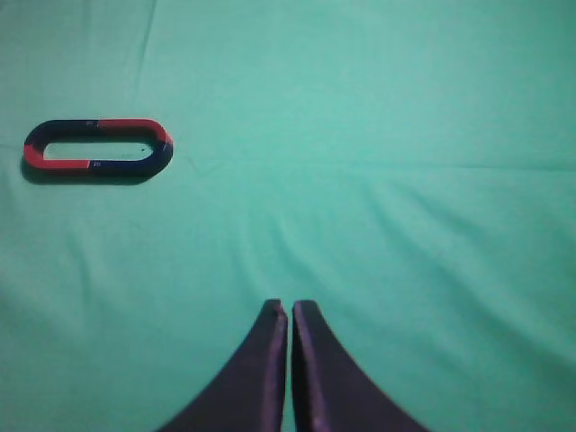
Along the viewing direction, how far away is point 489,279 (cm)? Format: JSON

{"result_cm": 42.3}

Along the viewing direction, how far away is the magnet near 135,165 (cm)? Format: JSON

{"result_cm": 47.6}

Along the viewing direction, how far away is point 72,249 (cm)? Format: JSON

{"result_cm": 45.7}

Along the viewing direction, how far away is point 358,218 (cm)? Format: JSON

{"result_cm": 45.7}

